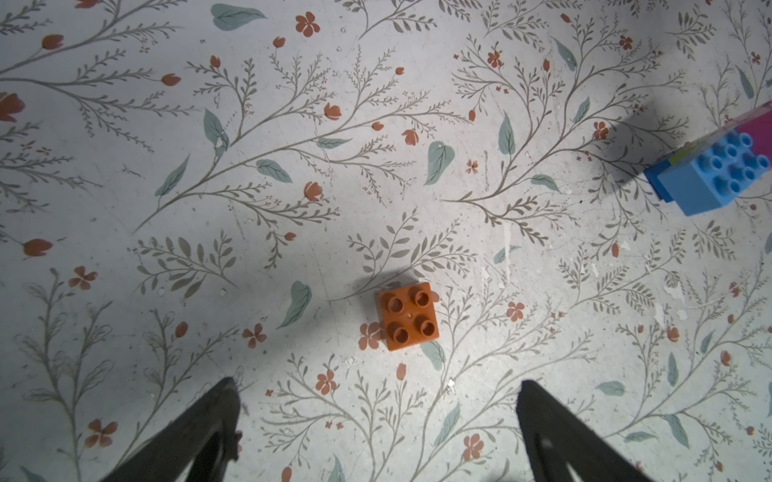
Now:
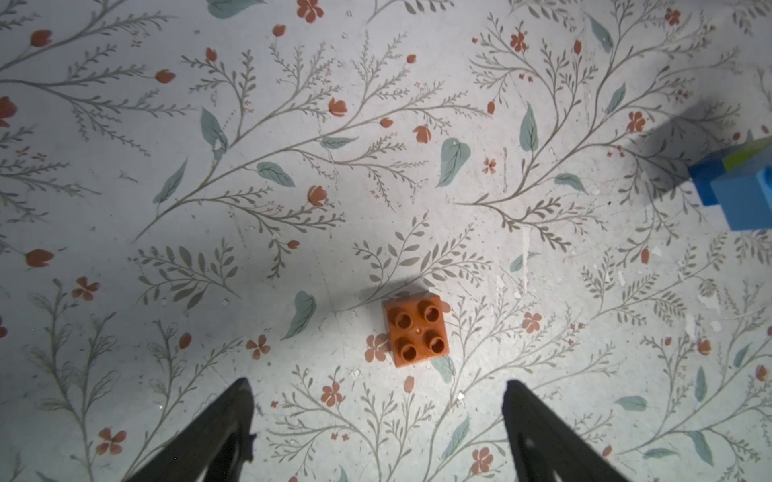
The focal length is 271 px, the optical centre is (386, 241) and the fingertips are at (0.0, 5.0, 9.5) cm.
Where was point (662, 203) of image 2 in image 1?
[627, 203]
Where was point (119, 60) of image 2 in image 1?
[127, 64]
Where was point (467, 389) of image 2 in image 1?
[457, 376]
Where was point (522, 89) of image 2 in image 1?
[499, 100]
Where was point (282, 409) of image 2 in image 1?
[276, 398]
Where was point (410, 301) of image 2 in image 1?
[402, 289]
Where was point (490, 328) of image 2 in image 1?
[477, 317]
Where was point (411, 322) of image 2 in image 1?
[403, 307]
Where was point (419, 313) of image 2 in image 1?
[410, 298]
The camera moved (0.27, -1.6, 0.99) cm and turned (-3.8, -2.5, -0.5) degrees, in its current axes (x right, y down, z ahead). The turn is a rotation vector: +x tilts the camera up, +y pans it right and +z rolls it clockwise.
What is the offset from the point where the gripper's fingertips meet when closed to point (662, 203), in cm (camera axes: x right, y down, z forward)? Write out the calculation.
In image 1: (627, 203)
Lens distortion: small
Corrected for the turn = (627, 203) rotated by (3.8, 2.5, 0.5) degrees = (653, 185)
Disparity in y = 185 - 203 = -18 px
Pixels from centre = 185 - 241 = -56 px
Depth = (focal length * move down - pixels from centre * move ahead) / disparity = (271 * (-1.6) - (-56) * 0.99) / (-18) = (-433.6 - (-55.44)) / (-18) = -378.16 / (-18) = 21.0 cm
Right of the camera ~ 21.4 cm
Down from the camera ~ -2.8 cm
From the fingertips = (right, down, depth) - fingertips = (21.4, -2.8, 21.0) - (0.0, 5.0, 9.5) = (21.4, -7.8, 11.5) cm
Between the fingers? no
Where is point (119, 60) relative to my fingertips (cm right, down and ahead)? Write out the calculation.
In image 1: (127, 64)
Lens distortion: small
Corrected for the turn = (127, 64) rotated by (3.8, 2.5, 0.5) degrees = (139, 43)
Disparity in x = 139 - 119 = 20 px
Pixels from centre = 139 - 386 = -247 px
Depth = (focal length * move right - pixels from centre * move ahead) / disparity = (271 * 0.27 - (-247) * 0.99) / 20 = (73.17 - (-244.53)) / 20 = 317.7 / 20 = 15.9 cm
Right of the camera ~ -15.7 cm
Down from the camera ~ -10.0 cm
From the fingertips = (right, down, depth) - fingertips = (-15.7, -10.0, 15.9) - (0.0, 5.0, 9.5) = (-15.7, -15.0, 6.4) cm
Between the fingers? no
